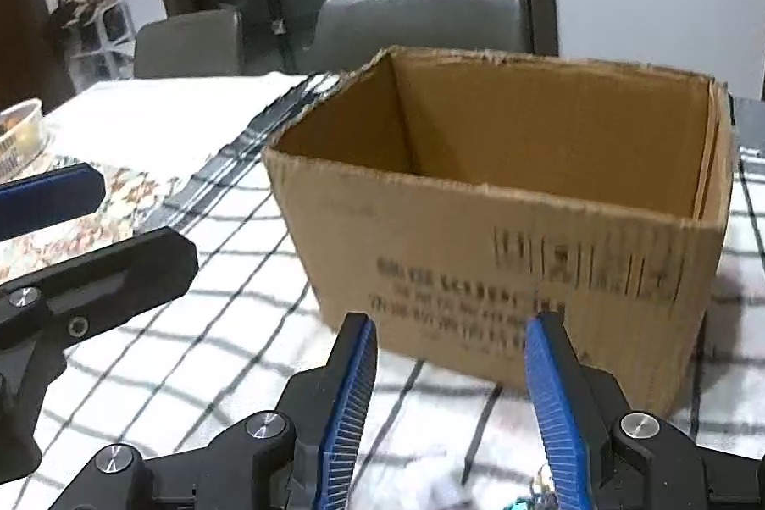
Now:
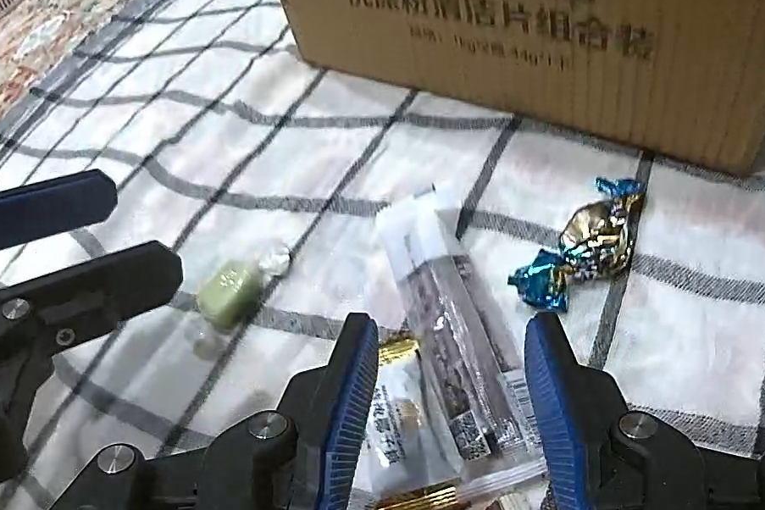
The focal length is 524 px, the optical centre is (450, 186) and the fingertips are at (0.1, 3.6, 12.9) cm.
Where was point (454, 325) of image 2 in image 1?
out of view
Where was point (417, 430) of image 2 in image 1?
out of view
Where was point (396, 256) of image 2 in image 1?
[425, 505]
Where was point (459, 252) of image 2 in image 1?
[466, 497]
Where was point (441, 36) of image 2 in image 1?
[443, 338]
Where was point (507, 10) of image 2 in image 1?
[491, 333]
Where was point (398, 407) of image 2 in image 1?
out of view
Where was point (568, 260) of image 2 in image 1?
[537, 498]
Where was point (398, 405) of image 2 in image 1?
out of view
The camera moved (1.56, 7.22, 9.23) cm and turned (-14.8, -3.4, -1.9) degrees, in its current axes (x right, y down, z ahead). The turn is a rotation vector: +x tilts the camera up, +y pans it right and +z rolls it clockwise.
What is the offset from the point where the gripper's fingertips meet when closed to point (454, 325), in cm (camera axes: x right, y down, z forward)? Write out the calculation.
Match in image 1: out of view, so can't triangulate
Depth: about 15.3 cm
Right of the camera = (x - centre x) * depth / focal length = (454 - 450) * 15.3 / 524 = 0.1 cm
Down from the camera = (y - centre y) * depth / focal length = (325 - 186) * 15.3 / 524 = 4.1 cm
From the fingertips = (right, down, depth) - fingertips = (0.1, 4.1, 15.3) - (0.1, 3.6, 12.9) = (0.0, 0.5, 2.4) cm
Is that point where the fingertips would close? no
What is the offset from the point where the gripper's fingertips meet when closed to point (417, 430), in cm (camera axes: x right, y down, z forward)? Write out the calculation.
Match in image 1: out of view, so can't triangulate
Depth: about 13.4 cm
Right of the camera: about -0.9 cm
Down from the camera: about 6.8 cm
From the fingertips = (right, down, depth) - fingertips = (-0.9, 6.8, 13.4) - (0.1, 3.6, 12.9) = (-1.0, 3.2, 0.5) cm
Is that point where the fingertips would close? no
